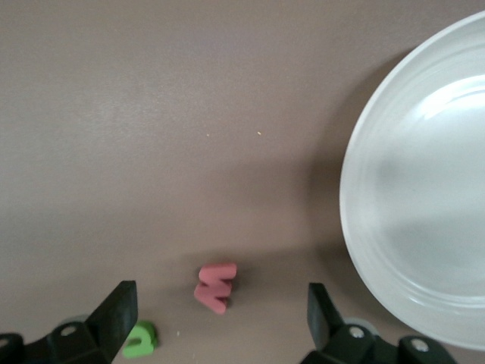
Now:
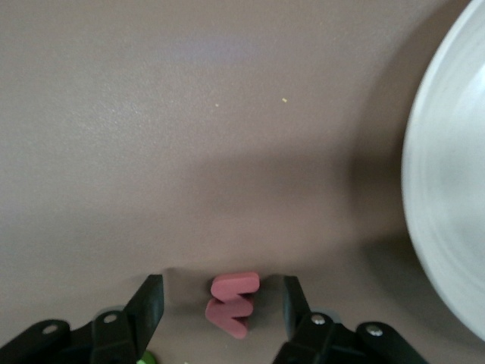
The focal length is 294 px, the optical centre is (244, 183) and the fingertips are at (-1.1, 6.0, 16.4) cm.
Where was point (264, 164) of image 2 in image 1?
[242, 181]
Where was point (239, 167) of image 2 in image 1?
[223, 182]
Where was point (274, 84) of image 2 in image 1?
[252, 121]
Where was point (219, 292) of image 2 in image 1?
[205, 277]
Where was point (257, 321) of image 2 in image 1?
[233, 300]
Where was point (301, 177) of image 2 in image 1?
[270, 191]
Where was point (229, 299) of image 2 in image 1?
[213, 283]
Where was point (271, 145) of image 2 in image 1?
[248, 167]
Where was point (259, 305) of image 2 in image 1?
[235, 287]
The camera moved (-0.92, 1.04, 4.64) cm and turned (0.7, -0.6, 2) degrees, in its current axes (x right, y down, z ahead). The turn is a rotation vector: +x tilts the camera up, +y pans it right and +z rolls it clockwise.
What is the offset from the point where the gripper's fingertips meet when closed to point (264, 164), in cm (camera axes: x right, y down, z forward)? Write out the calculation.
In image 1: (242, 181)
Lens distortion: small
Without the rotation = (242, 181) rotated by (-0.7, 0.6, -2) degrees = (245, 185)
Parallax in y = 185 − 164 = 21 px
Pixels from centre = 185 − 183 = 2 px
Depth = (focal length × move down − pixels from centre × move ahead) ÷ parallax = (294 × 1.04 − 2 × 4.64) ÷ 21 = (305.76 − 9.28) ÷ 21 = 296.48 ÷ 21 = 14.1 cm
Right of the camera = (x − centre x) × depth ÷ focal length = (264 − 244) × 14.1 ÷ 294 = 1.0 cm
Down from the camera = (y − centre y) × depth ÷ focal length = (164 − 183) × 14.1 ÷ 294 = -0.9 cm
Offset = (right, down, depth) − fingertips = (1.0, -0.9, 14.1) − (-1.1, 6.0, 16.4) = (2.1, -6.9, -2.3) cm
Between the fingers? no
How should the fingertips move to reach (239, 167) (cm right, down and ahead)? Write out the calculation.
In image 1: (223, 182)
Lens distortion: small
Without the rotation = (223, 182) rotated by (-0.7, 0.6, -2) degrees = (226, 186)
Parallax in y = 186 − 167 = 19 px
Pixels from centre = 186 − 183 = 3 px
Depth = (focal length × move down − pixels from centre × move ahead) ÷ parallax = (294 × 1.04 − 3 × 4.64) ÷ 19 = (305.76 − 13.92) ÷ 19 = 291.84 ÷ 19 = 15.4 cm
Right of the camera = (x − centre x) × depth ÷ focal length = (239 − 244) × 15.4 ÷ 294 = -0.3 cm
Down from the camera = (y − centre y) × depth ÷ focal length = (167 − 183) × 15.4 ÷ 294 = -0.8 cm
Offset = (right, down, depth) − fingertips = (-0.3, -0.8, 15.4) − (-1.1, 6.0, 16.4) = (0.8, -6.8, -1.0) cm
Between the fingers? no
